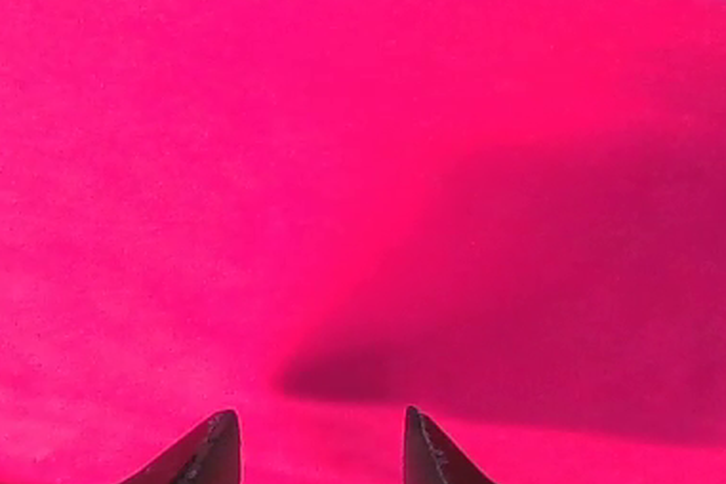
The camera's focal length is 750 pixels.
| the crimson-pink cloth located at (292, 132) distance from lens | 133 mm. |
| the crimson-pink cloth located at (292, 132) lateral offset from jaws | 4 mm to the left. |
